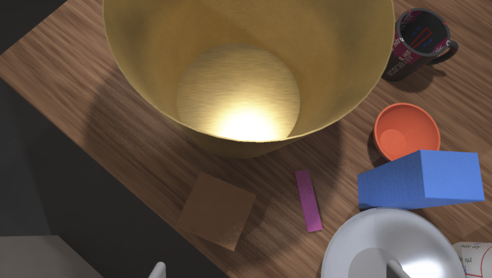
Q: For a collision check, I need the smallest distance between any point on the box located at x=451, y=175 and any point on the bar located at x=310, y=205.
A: Approximately 2.3 inches
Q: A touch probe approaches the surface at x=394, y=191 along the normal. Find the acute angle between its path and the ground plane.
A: Approximately 0 degrees
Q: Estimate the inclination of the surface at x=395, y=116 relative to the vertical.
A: Approximately 35 degrees
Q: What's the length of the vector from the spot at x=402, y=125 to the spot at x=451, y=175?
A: Approximately 6.9 inches
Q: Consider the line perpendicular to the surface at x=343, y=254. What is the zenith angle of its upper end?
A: Approximately 37 degrees
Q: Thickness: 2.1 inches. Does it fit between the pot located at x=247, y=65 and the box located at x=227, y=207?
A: No
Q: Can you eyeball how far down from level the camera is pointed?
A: Approximately 74 degrees
